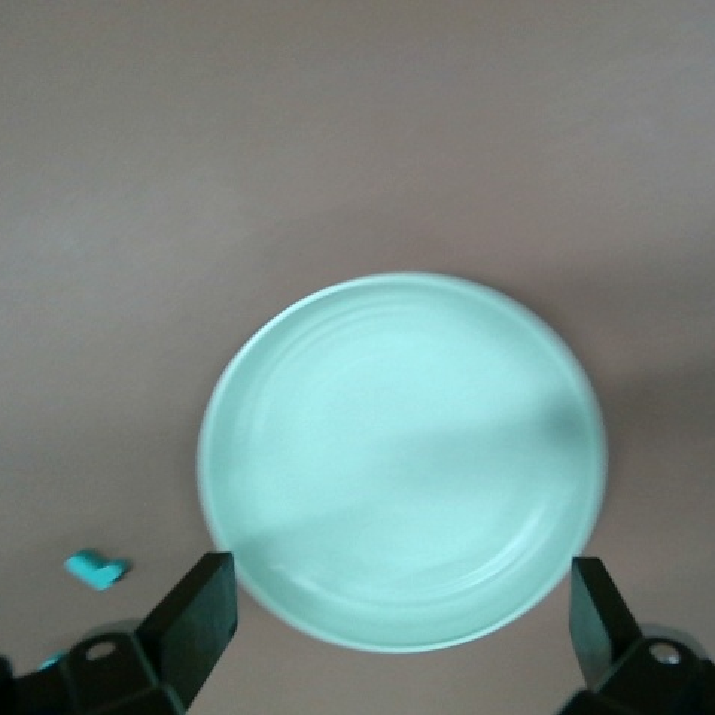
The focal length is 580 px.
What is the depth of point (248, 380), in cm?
28.1
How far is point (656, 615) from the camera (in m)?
0.335
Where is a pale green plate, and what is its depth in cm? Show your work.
Location: (401, 450)
Edges: (310, 297), (495, 629)
Apparent size = √((495 - 310)² + (629 - 297)²) = 380 px
Physical size ≈ 19.8 cm
Distance = focal length · physical size / apparent size = 580 · 19.8 / 380 = 30.2 cm
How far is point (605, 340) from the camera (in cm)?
30.3
